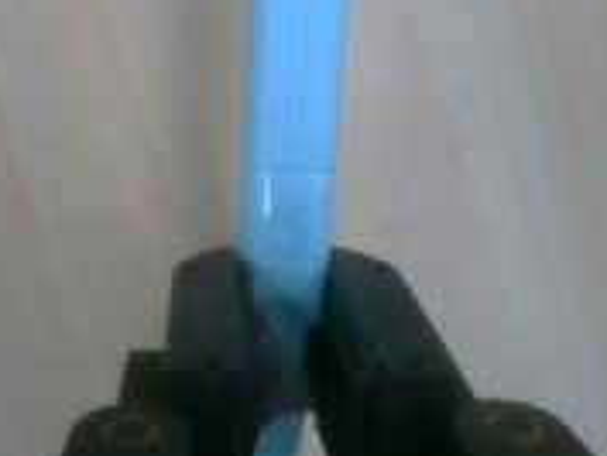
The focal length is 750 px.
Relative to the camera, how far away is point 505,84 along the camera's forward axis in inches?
5.90

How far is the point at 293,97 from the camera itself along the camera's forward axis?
0.086m

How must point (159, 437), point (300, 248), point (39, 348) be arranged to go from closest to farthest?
point (159, 437) < point (300, 248) < point (39, 348)

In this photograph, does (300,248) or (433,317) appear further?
(433,317)

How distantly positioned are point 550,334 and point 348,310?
81 mm

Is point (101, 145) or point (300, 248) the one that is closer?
point (300, 248)

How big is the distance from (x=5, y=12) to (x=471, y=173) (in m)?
0.095

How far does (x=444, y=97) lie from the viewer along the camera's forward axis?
5.85 inches

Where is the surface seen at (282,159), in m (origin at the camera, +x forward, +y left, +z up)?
(0.087, 0.003, 0.008)

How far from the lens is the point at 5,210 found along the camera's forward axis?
0.139m

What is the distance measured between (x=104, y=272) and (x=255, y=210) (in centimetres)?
6.3

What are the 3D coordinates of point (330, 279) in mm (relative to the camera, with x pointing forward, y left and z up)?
(93, -3, -6)

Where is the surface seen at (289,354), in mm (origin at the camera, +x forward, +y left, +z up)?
(92, 2, -16)

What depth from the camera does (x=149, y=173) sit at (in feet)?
0.467

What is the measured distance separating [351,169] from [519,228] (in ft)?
0.114

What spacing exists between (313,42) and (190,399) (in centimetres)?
4.2

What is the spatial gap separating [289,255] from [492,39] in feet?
0.263

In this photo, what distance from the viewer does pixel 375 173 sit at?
14.7 centimetres

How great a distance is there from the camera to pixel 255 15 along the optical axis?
85mm

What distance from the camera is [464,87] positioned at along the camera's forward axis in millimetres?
149

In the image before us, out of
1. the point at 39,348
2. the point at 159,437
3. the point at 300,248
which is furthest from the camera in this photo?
the point at 39,348

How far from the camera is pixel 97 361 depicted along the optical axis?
142 mm

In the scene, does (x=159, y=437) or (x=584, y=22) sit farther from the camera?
(x=584, y=22)
